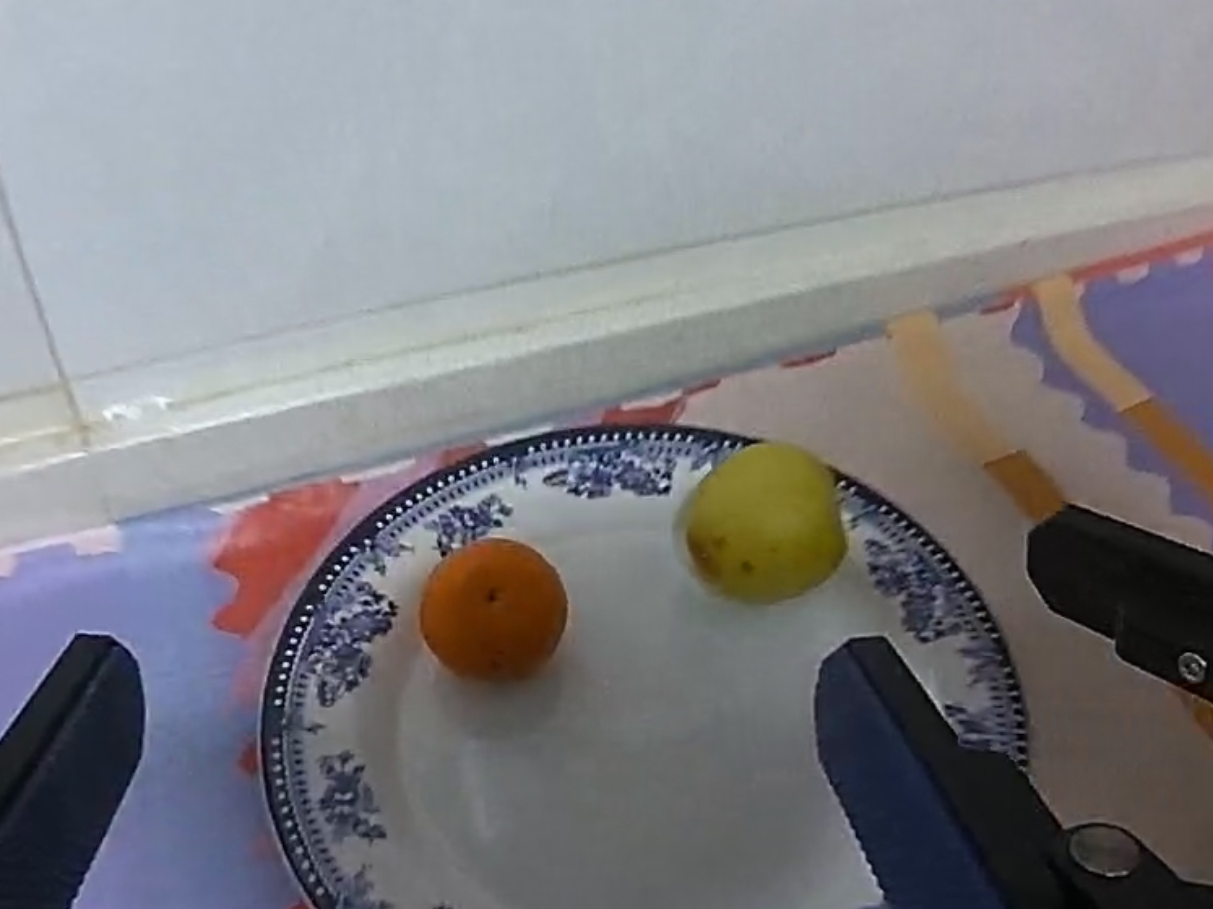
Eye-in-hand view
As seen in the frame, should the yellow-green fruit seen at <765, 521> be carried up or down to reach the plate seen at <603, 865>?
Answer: Down.
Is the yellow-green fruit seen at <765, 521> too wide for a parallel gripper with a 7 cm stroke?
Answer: No.
